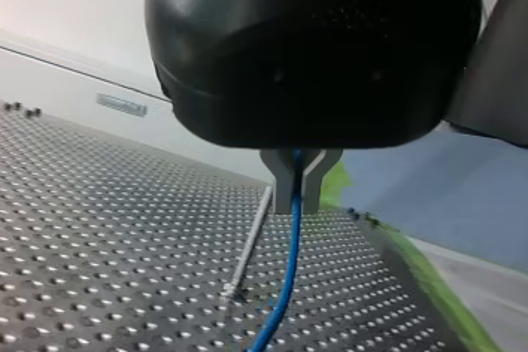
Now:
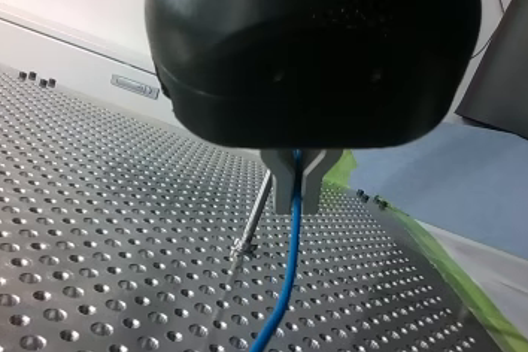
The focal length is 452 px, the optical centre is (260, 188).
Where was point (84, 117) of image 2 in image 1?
[70, 150]
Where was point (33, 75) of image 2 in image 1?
[18, 105]
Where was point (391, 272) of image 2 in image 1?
[383, 303]
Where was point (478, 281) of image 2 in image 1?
[469, 303]
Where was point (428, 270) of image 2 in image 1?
[419, 296]
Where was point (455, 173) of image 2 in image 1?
[444, 183]
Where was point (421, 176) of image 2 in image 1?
[411, 188]
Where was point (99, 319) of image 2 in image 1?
out of view
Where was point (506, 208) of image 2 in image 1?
[496, 216]
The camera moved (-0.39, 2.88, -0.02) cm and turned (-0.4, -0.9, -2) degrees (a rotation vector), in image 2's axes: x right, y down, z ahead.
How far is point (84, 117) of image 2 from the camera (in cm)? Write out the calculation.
Same point in image 1: (70, 150)
Lens distortion: small
Without the rotation = (70, 150) rotated by (0.4, 0.9, 2) degrees = (80, 141)
Disparity in y = 141 − 117 = 24 px
Pixels from centre = 141 − 188 = -47 px
Depth = (focal length × move down − pixels from centre × move ahead) / disparity = (452 × 2.88 − (-47) × (-0.02)) / 24 = (1301.76 − 0.94) / 24 = 1300.82 / 24 = 54.2 cm
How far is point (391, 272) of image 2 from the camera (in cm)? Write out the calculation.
Same point in image 1: (383, 303)
Lens distortion: small
Without the rotation = (383, 303) rotated by (0.4, 0.9, 2) degrees = (386, 304)
Disparity in y = 304 − 272 = 32 px
Pixels from centre = 304 − 188 = 116 px
Depth = (focal length × move down − pixels from centre × move ahead) / disparity = (452 × 2.88 − 116 × (-0.02)) / 32 = (1301.76 − (-2.32)) / 32 = 1304.08 / 32 = 40.8 cm
